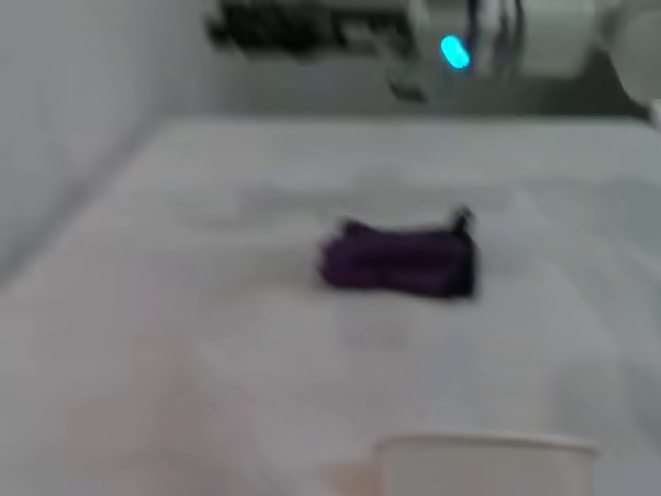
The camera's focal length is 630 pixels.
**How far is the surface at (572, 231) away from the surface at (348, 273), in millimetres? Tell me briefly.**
Measured in 3D, the distance from the surface at (572, 231) to the surface at (348, 273) is 219 mm.

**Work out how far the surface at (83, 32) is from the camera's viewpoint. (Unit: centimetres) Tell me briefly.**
Looking through the camera, the surface at (83, 32) is about 62.0 cm away.

